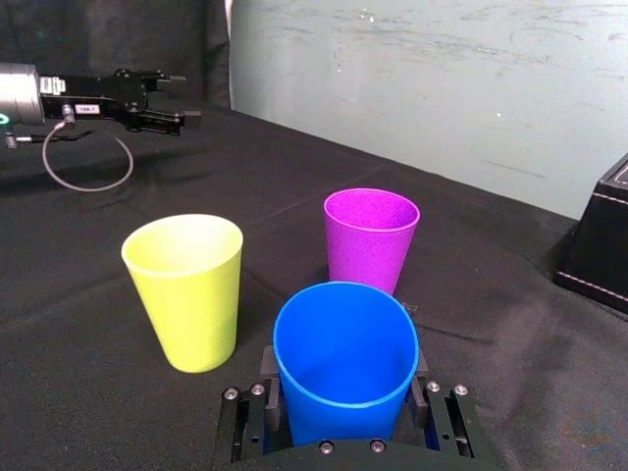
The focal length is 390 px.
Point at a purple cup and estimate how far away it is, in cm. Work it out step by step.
Pixel: (356, 245)
Edge pixels: (326, 227), (408, 247)
Apparent size = sqrt((408 - 326)^2 + (247 - 227)^2) = 84 px
Physical size ≈ 5.5 cm
Depth = focal length * physical size / apparent size = 390 * 5.5 / 84 = 25.5 cm
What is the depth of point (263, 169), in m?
0.536
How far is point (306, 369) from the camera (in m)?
0.189
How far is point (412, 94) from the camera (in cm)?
81.6
